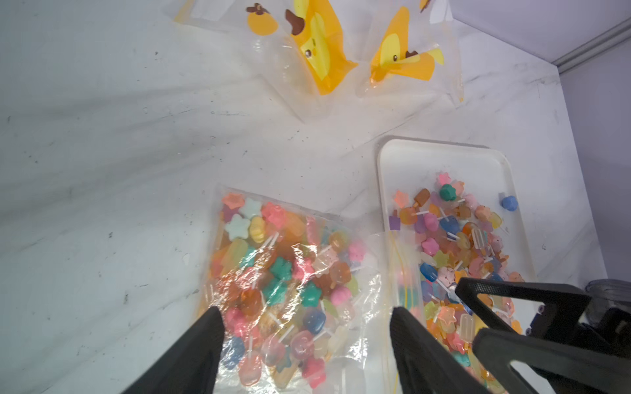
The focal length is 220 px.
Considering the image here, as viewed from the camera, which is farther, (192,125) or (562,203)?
(562,203)

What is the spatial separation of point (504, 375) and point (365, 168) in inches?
8.48

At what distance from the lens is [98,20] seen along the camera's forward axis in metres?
0.22

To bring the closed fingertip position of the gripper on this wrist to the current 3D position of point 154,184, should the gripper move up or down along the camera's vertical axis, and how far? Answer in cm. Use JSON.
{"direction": "up", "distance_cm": 5.9}

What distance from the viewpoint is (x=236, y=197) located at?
0.22 meters

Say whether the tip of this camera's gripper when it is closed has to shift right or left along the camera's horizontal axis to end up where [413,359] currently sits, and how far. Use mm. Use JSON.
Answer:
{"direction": "right", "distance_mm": 36}

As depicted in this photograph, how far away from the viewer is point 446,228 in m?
0.30

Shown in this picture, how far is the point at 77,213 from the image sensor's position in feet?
0.61

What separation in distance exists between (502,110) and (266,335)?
0.54 meters

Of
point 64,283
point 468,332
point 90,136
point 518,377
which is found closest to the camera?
point 518,377

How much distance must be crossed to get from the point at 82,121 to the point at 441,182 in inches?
16.48

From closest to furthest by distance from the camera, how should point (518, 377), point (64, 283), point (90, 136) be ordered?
point (518, 377), point (64, 283), point (90, 136)

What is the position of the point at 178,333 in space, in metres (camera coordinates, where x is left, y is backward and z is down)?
(0.115, -0.192, 0.113)

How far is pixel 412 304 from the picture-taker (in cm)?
26.2

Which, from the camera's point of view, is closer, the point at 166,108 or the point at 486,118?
the point at 166,108

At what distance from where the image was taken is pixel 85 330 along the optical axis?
0.17 metres

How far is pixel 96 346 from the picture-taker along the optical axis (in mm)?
173

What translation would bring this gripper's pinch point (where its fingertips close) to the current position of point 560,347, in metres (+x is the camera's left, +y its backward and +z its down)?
(-0.121, -0.012, 0.019)

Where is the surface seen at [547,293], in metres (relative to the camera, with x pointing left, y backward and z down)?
(-0.174, -0.163, 0.069)

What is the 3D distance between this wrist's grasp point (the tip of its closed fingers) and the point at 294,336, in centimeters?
14.1

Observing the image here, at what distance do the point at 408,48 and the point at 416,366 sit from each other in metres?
0.37

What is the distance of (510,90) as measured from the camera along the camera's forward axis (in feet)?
1.47

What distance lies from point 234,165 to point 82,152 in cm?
12.6

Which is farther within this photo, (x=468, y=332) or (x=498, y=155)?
(x=498, y=155)

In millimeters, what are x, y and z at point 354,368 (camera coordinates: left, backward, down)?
(-46, -238, 176)

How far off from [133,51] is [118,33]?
0.071 feet

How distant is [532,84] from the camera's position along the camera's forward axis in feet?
1.58
